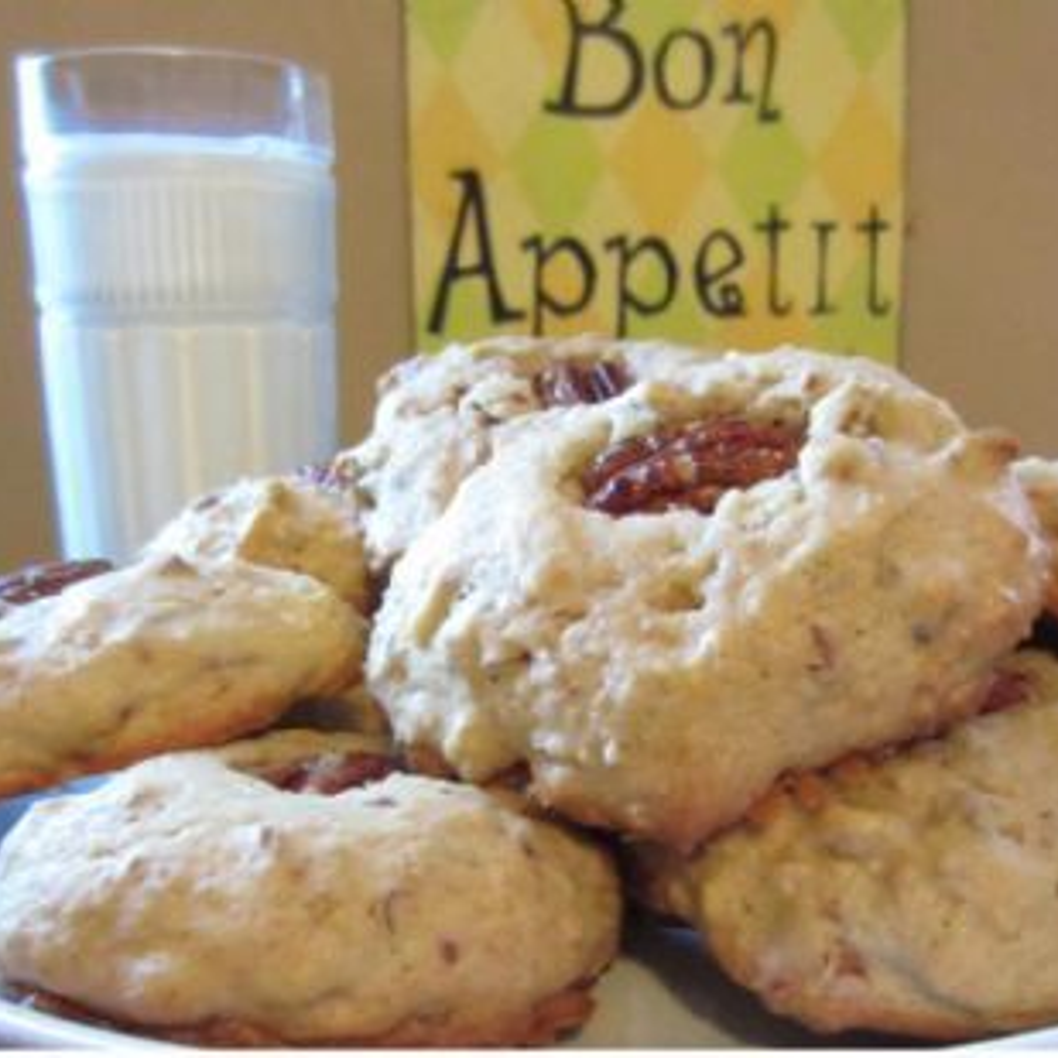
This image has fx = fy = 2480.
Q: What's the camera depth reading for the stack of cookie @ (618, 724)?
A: approximately 283 mm
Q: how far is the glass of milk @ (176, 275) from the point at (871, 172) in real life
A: approximately 213 mm
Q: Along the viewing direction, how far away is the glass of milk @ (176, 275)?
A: approximately 523 mm
